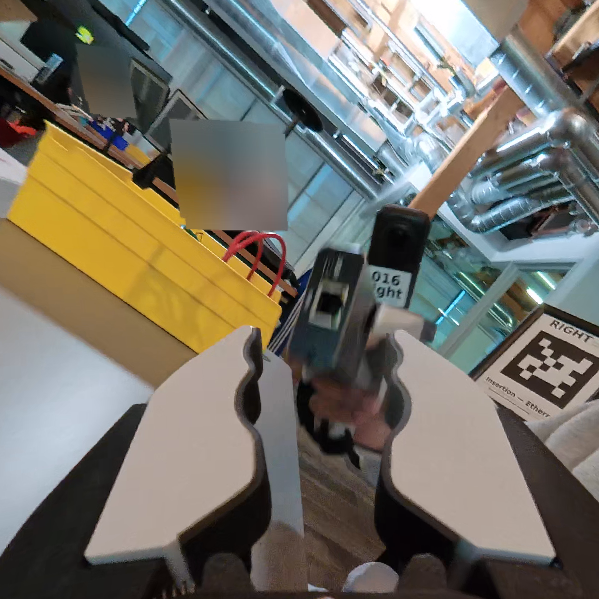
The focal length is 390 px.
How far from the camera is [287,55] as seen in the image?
5.213 m

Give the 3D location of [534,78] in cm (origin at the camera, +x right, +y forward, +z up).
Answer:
(144.1, 248.3, 129.5)

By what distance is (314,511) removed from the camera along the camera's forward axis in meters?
1.878

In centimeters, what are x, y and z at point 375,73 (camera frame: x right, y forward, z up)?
(86.6, 461.7, 237.1)

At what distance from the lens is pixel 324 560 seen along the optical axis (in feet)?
5.045

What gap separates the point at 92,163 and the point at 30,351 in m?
0.230

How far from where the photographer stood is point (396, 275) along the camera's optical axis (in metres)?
0.322

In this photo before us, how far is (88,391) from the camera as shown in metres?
0.253

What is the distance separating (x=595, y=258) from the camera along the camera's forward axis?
2872 mm

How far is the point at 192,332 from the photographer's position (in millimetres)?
442

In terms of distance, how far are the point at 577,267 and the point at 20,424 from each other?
12.022 feet

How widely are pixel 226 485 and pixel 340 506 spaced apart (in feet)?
7.850

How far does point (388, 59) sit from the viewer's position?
472.6cm

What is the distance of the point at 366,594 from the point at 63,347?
0.289m

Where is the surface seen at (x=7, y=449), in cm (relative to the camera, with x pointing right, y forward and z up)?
(-12.8, 17.5, -6.8)

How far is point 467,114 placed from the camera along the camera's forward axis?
12.747 feet
